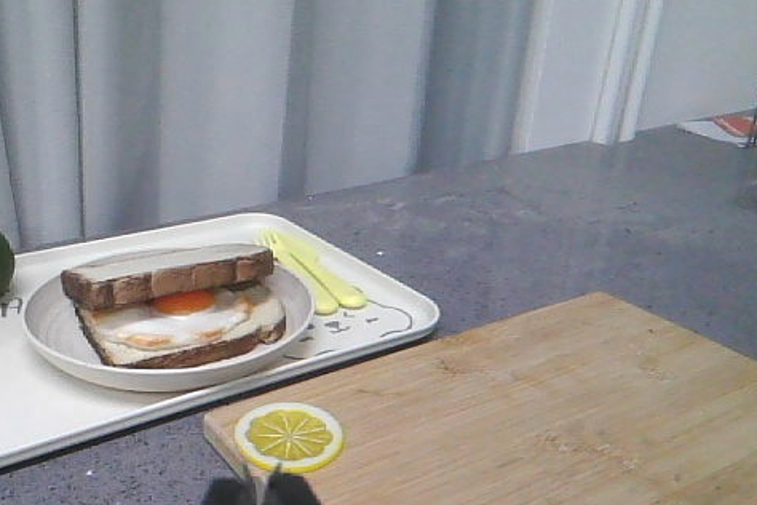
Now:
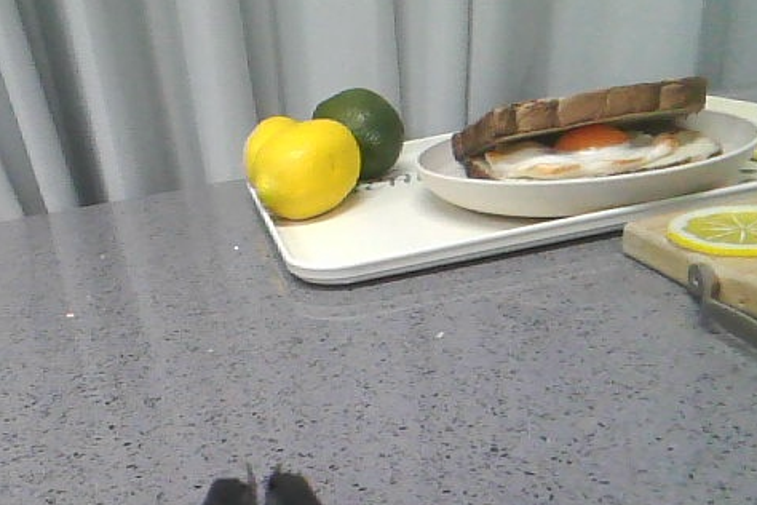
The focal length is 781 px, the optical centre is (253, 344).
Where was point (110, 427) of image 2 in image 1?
out of view
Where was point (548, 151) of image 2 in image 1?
[146, 313]
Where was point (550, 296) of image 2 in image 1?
[139, 502]
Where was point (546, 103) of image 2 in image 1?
[140, 277]
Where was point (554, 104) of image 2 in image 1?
[148, 278]
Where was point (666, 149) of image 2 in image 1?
[243, 314]
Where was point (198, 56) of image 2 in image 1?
out of view
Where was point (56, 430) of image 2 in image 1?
out of view
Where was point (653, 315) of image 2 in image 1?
out of view
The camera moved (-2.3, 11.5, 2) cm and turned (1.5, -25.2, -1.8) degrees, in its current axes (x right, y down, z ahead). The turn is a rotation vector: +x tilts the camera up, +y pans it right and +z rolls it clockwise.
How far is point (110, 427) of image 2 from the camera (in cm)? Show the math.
In image 1: out of view, so can't triangulate
Estimated depth ~ 32.2 cm
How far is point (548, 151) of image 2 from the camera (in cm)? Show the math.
In image 1: (146, 313)
Lens distortion: small
Without the rotation = (146, 313) rotated by (-1.5, 25.2, 1.8) degrees = (498, 335)
Disparity in y = 335 - 151 = 184 px
Pixels from centre = 335 - 344 = -9 px
Depth = (focal length * move down - pixels from centre * move ahead) / disparity = (781 * 11.5 - (-9) * 2) / 184 = (8981.5 - (-18)) / 184 = 8999.5 / 184 = 48.9 cm
